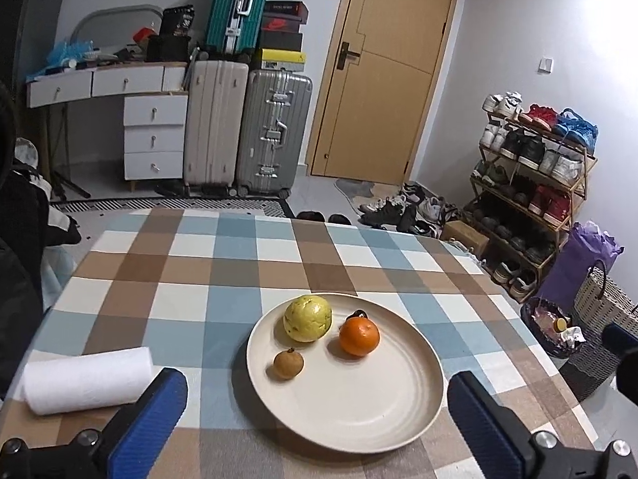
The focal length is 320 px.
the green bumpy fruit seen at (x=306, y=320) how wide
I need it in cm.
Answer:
5.7 centimetres.
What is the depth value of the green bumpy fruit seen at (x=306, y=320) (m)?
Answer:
0.356 metres.
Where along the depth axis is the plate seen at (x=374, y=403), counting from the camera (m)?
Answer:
0.333 metres.
